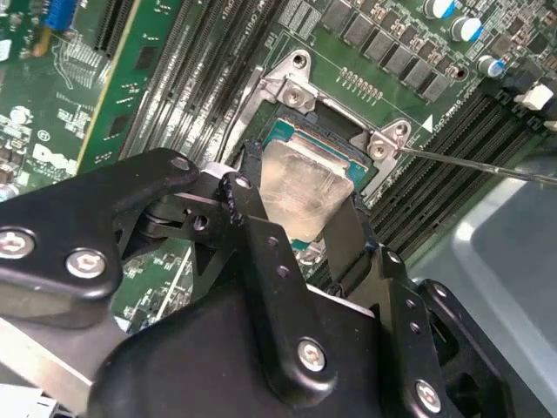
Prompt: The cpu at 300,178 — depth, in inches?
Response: roughly 5.7 inches

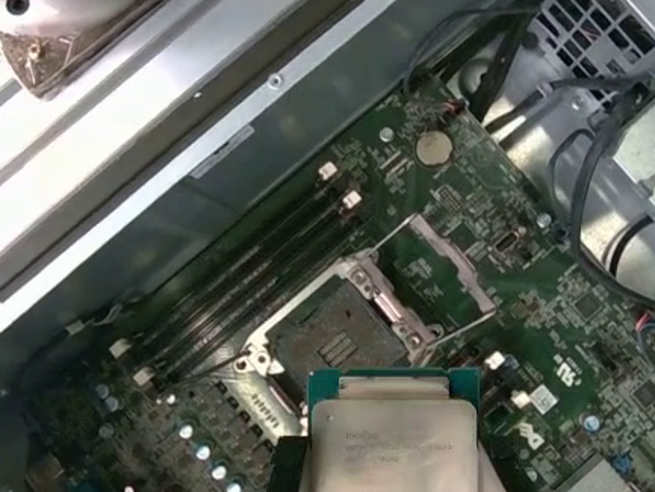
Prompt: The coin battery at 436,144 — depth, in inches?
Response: roughly 13.0 inches

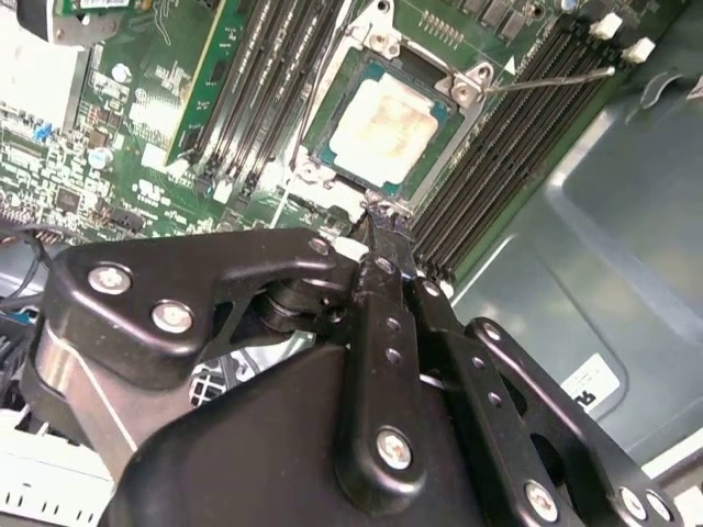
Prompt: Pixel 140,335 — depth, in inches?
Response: roughly 2.5 inches

